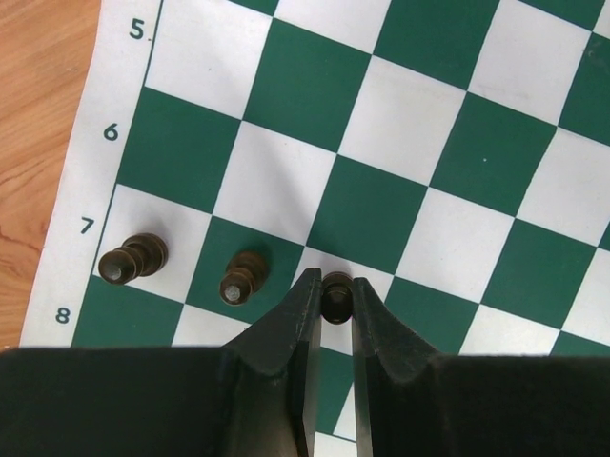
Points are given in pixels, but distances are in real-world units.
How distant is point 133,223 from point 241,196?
4.2 cm

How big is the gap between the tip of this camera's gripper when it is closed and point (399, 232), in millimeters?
33

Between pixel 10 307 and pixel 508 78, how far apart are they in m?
0.212

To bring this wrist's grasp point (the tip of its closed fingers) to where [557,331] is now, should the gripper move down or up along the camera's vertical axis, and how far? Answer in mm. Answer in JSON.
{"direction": "down", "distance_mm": 23}

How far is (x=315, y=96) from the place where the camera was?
0.497ft

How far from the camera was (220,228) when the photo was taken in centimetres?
16.1

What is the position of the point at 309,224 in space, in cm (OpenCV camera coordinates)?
(0.2, -0.2, 15.9)

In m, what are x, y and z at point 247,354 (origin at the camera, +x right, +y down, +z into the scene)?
(-0.011, 0.023, 0.077)

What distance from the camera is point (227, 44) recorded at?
0.150m

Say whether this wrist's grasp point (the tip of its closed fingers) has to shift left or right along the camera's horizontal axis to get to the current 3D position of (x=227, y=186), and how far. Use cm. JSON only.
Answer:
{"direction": "left", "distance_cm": 4.1}

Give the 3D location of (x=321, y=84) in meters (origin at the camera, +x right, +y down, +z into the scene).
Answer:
(0.006, -0.053, 0.151)

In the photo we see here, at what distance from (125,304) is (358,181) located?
0.339ft

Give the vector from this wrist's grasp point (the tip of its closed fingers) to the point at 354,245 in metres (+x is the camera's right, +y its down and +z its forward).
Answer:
(0.008, -0.014, 0.011)

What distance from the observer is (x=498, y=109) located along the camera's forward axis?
0.489ft

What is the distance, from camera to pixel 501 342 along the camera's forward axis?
6.43 inches

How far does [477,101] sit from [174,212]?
0.122 m

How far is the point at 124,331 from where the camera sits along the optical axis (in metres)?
0.169

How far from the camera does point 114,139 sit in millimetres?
157

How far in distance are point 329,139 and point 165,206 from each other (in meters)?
0.067

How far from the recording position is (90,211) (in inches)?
6.37

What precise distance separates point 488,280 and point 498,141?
5.5 centimetres

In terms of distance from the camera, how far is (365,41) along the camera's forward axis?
148 mm
